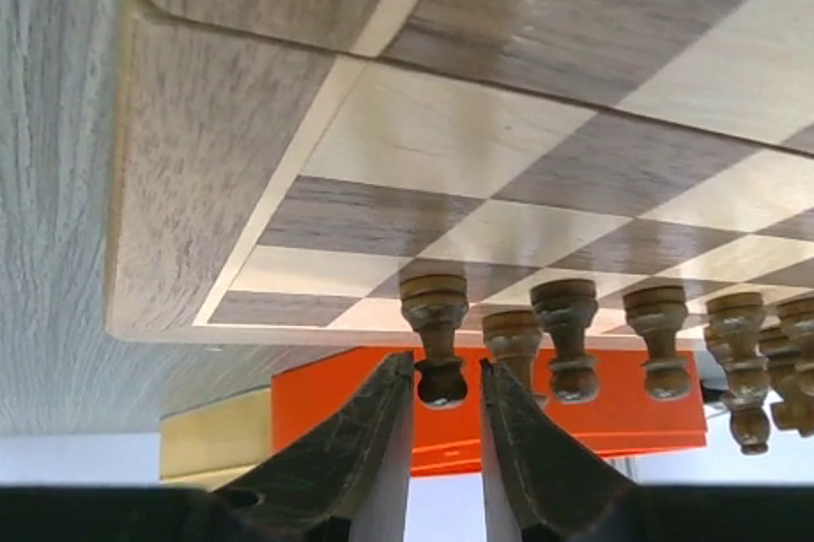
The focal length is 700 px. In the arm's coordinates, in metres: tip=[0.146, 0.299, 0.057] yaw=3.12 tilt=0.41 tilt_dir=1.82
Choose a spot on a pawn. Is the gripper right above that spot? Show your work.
Pawn: pixel (432, 300)
Spot straight below the gripper: (444, 361)
Error right in the image ≈ -0.001 m
Error up in the image ≈ 0.008 m
Image right, in the arm's axes = (cos(yaw), sin(yaw)) = (cos(3.12), sin(3.12)) = (-1.000, 0.022)
Image up, in the arm's axes = (-sin(yaw), cos(yaw)) = (-0.022, -1.000)
Move = error right * image right + error up * image up = -0.001 * (-1.000, 0.022) + 0.008 * (-0.022, -1.000) = (0.001, -0.008) m
Target = tip + move = (0.146, 0.299) + (0.001, -0.008) = (0.147, 0.291) m
Length of the move = sqrt(0.001^2 + (-0.008)^2) = 0.008 m
Lined up (within 0.02 m)? 0.008 < 0.02, so yes
